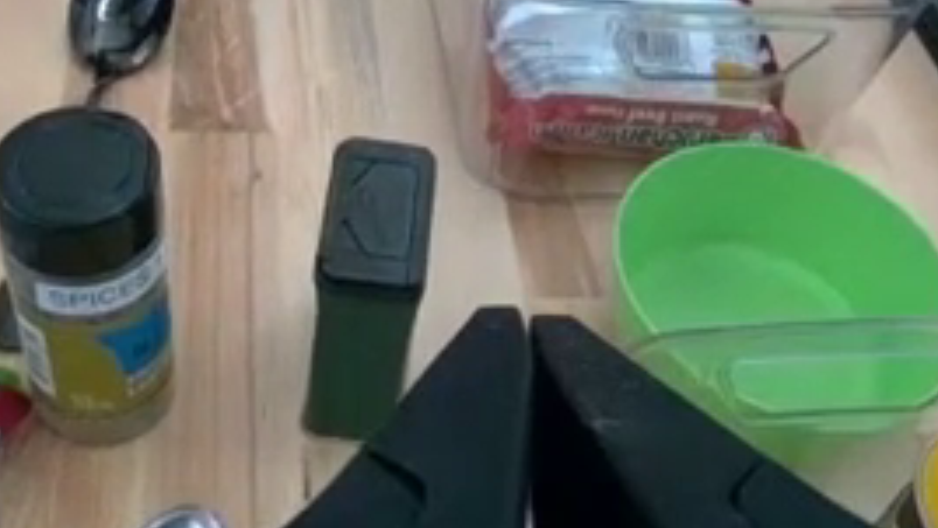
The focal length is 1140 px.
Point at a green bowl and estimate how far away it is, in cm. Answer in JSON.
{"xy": [761, 236], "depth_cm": 43.7}
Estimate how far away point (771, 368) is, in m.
0.376
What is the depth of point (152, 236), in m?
0.308
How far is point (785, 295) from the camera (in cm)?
42.9
